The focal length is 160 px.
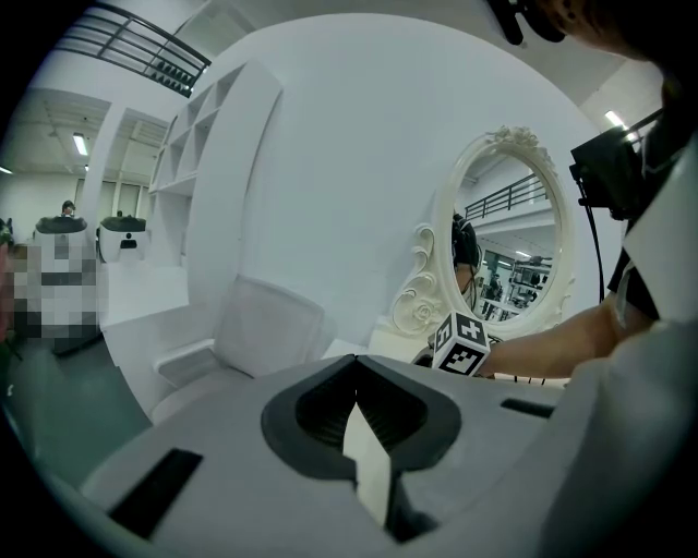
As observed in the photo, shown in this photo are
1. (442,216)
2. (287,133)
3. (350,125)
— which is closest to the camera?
(442,216)

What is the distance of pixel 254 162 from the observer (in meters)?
0.63

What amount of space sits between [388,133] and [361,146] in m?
0.11

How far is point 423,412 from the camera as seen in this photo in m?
0.05

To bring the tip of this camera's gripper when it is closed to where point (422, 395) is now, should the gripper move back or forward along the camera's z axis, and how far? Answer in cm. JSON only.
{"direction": "back", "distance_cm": 5.2}

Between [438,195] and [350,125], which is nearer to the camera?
[438,195]

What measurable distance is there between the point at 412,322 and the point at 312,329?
312mm

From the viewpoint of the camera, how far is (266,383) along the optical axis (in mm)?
68

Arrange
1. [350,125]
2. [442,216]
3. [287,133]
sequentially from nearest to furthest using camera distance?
1. [442,216]
2. [350,125]
3. [287,133]

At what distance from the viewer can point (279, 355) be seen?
522 mm

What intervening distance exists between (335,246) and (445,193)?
1.255 ft

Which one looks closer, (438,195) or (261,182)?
(438,195)

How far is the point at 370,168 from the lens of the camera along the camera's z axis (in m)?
0.50

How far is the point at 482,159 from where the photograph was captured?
35.2 cm

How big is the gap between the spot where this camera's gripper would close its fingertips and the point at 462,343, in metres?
0.17

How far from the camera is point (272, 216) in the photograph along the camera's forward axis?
0.63 meters

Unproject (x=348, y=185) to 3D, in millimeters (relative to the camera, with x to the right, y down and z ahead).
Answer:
(-7, -318, 531)

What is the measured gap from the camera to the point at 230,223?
0.62 metres

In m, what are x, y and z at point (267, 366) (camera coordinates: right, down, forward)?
(-0.309, 0.337, 0.533)

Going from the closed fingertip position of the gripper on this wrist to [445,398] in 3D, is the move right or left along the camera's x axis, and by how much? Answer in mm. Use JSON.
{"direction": "right", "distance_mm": 31}

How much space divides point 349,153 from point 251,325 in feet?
2.44

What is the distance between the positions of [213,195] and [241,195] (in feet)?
0.48

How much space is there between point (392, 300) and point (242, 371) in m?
0.70

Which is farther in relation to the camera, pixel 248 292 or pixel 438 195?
pixel 248 292

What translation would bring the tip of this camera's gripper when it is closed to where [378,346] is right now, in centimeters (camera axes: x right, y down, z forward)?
(7.4, 14.6, 33.7)

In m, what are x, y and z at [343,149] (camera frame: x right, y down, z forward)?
(-0.028, -0.468, 0.518)

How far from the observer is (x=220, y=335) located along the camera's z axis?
0.58m
